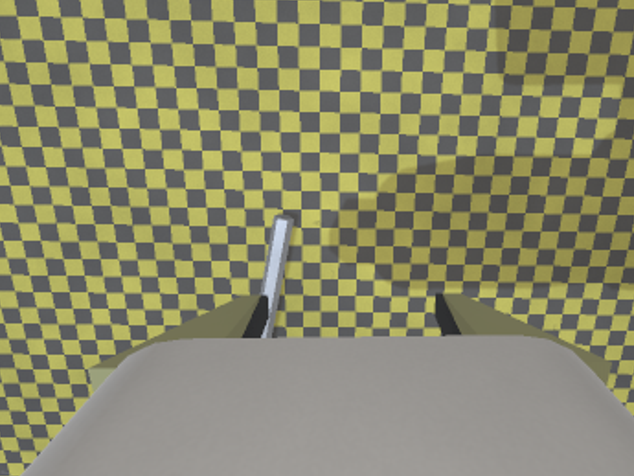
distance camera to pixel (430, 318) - 190 mm.
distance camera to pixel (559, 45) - 146 mm.
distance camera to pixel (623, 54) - 144 mm.
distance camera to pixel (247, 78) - 162 mm.
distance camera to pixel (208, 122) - 170 mm.
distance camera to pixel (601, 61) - 146 mm.
